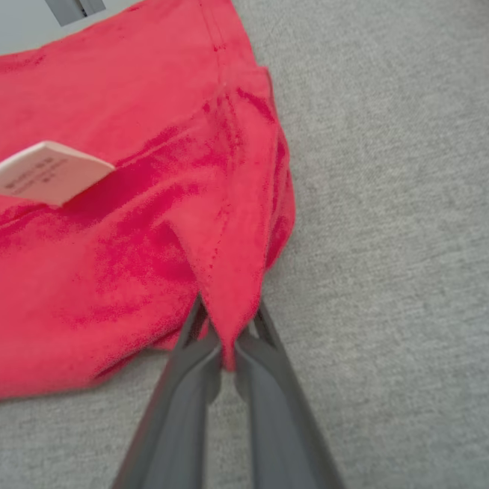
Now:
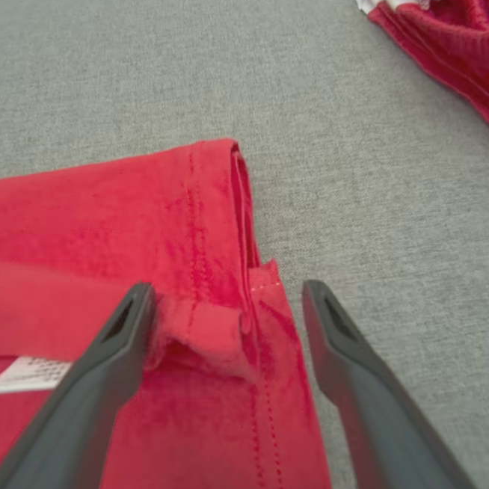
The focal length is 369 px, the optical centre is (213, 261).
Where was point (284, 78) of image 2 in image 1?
[393, 58]
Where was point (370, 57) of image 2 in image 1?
out of view
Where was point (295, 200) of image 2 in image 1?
[455, 197]
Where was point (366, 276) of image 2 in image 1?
out of view
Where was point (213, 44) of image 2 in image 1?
[295, 37]
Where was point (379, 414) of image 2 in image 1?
on the gripper
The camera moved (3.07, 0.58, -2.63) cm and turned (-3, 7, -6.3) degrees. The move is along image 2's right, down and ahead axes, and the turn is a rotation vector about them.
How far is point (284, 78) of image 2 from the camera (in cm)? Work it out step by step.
Match in image 1: (393, 58)
Lens distortion: small
Corrected for the turn = (393, 58) rotated by (3, -7, 6.3) degrees = (366, 62)
Parallax in x = 366 - 284 = 82 px
Pixels from centre = 366 - 213 = 153 px
Depth = (focal length * move right - pixels from centre * move ahead) / parallax = (369 * 3.07 - 153 * (-2.63)) / 82 = (1132.83 - (-402.39)) / 82 = 1535.22 / 82 = 18.7 cm
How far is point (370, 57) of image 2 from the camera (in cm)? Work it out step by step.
Match in image 1: out of view, so can't triangulate
Depth ~ 18.6 cm
